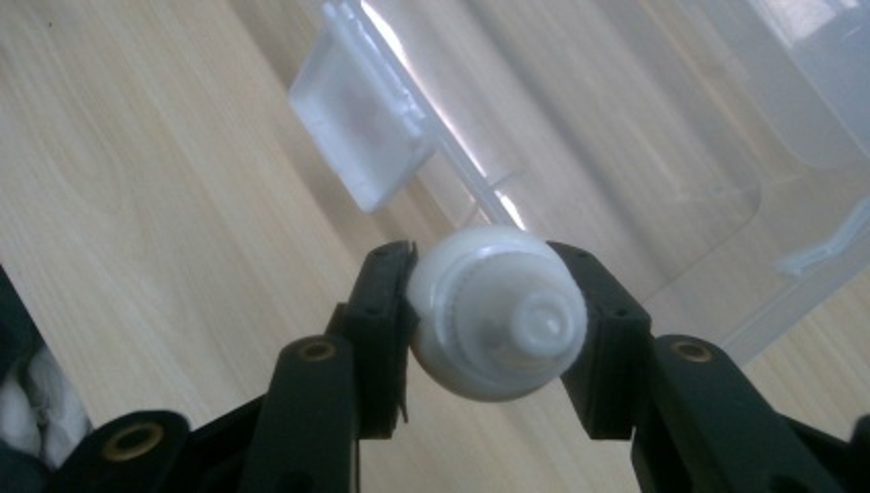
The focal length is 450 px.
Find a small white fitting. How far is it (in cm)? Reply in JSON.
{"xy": [493, 292], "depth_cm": 7.3}
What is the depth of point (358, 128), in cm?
19.4
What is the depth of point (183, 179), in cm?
24.8
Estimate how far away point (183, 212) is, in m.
0.246
